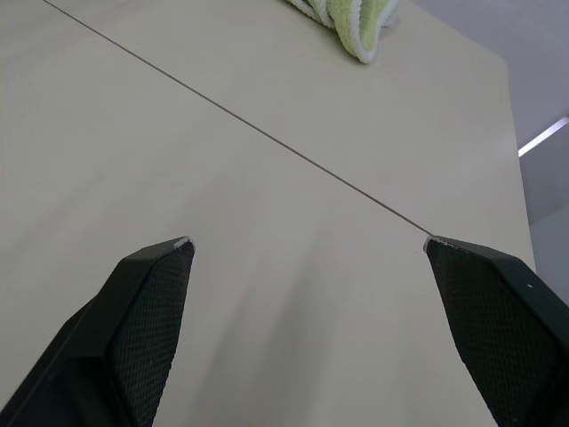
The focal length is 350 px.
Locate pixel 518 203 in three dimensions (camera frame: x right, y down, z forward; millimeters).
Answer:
(210, -11, 310)

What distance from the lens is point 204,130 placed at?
0.710 ft

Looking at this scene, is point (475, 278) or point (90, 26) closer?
point (475, 278)

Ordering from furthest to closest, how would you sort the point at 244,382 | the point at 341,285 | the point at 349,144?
the point at 349,144 > the point at 341,285 > the point at 244,382

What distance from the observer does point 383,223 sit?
234 mm

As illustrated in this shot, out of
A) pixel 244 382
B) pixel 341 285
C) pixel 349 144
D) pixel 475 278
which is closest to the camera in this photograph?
pixel 475 278

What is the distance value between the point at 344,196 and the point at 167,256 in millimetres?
169

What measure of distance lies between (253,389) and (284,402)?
0.59 inches

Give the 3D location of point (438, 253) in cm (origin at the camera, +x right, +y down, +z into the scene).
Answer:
(4.2, 1.0, 9.5)

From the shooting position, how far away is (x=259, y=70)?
0.271 metres

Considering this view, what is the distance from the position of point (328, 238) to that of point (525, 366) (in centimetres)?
14.8

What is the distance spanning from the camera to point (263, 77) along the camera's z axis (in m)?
0.268

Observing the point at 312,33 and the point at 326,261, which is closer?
the point at 326,261

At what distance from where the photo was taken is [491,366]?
0.071 meters

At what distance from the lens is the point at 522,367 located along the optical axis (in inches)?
2.47

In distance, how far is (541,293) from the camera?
6.4cm

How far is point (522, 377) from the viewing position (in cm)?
6.3

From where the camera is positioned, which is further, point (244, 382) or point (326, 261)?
point (326, 261)

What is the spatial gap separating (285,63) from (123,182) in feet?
0.594

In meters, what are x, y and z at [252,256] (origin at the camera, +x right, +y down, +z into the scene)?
(-0.017, 0.021, 0.179)

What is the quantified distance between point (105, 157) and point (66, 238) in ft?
0.161

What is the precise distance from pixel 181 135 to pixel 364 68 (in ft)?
0.704

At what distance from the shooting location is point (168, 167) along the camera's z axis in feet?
0.625
